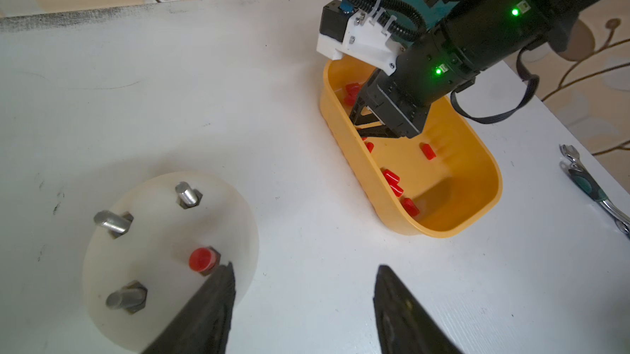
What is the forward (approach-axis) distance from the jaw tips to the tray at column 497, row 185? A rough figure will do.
168 millimetres
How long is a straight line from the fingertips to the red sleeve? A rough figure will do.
64 millimetres
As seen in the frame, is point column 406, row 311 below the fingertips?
yes
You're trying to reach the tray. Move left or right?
right
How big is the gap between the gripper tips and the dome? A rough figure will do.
96 millimetres
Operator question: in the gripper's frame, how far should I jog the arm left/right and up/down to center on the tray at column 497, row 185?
231 millimetres right, 81 millimetres down
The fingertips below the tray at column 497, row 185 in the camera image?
yes
